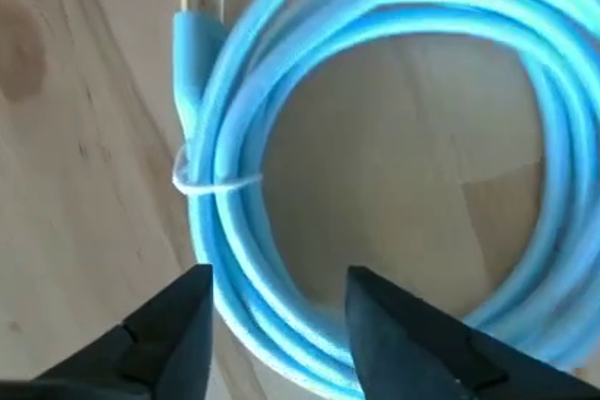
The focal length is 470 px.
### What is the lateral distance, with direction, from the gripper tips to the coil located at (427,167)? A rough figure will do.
5 cm to the right, more or less.

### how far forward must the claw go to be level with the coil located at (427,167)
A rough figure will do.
5 cm along the approach axis.

